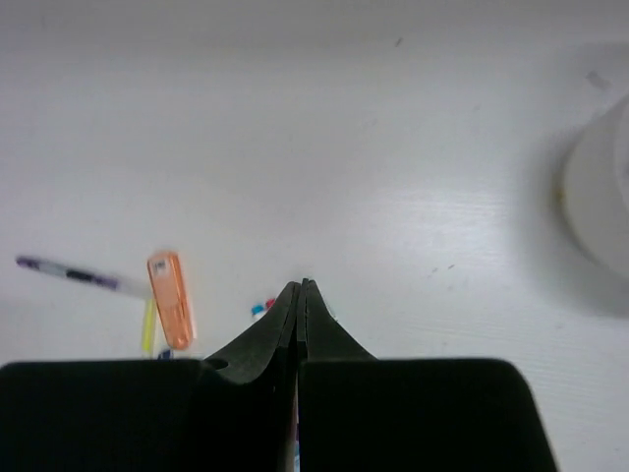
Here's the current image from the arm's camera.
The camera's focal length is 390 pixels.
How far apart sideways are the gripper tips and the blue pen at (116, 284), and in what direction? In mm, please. left 176
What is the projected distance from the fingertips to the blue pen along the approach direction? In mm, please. 114
